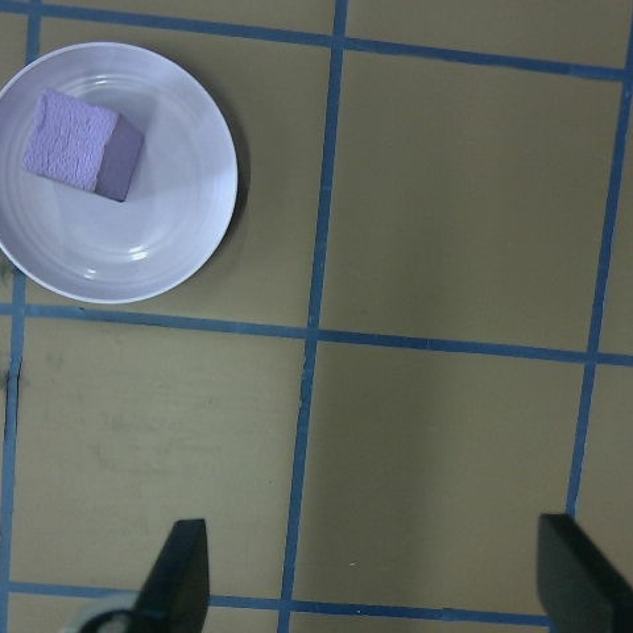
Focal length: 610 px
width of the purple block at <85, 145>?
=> 7.7 centimeters
